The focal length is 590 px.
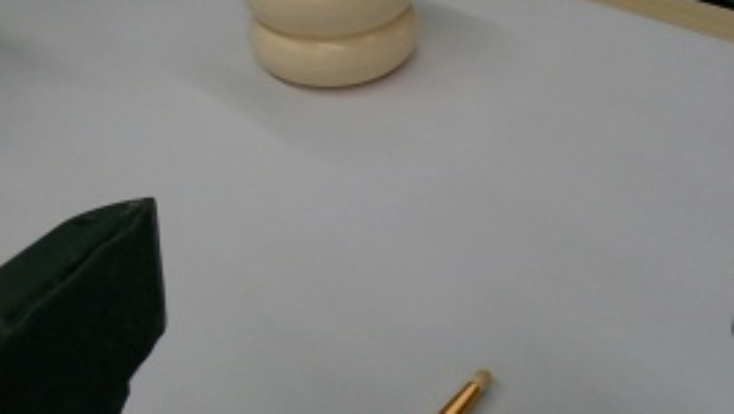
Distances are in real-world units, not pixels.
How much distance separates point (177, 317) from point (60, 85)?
0.670 ft

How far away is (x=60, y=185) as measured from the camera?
290 millimetres

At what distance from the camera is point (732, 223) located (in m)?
0.247

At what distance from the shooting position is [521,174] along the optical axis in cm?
27.8

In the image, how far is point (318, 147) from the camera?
0.986ft

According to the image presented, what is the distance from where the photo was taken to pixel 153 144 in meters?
0.309

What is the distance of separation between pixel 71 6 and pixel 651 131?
0.408m

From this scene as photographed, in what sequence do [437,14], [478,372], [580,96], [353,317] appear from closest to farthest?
[478,372], [353,317], [580,96], [437,14]

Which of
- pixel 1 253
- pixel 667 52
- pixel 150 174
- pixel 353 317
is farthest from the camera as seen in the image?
pixel 667 52

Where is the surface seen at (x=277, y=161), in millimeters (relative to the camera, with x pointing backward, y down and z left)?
(-294, -23, 44)

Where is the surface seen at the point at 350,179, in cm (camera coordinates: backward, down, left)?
(-28.1, -1.3, 0.7)

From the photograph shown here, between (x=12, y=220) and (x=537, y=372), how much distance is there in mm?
237

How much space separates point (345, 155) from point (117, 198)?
11.0cm

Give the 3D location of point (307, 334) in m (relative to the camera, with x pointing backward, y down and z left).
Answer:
(-0.222, 0.047, 0.022)

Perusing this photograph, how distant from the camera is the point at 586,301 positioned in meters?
0.224

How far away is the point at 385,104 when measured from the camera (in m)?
0.325

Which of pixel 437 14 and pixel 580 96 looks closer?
pixel 580 96

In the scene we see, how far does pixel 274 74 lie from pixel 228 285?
0.517 ft

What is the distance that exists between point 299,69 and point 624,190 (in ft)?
0.591

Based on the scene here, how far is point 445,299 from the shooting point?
23.0cm

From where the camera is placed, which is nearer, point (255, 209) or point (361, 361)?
point (361, 361)

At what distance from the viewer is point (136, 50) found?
382 millimetres
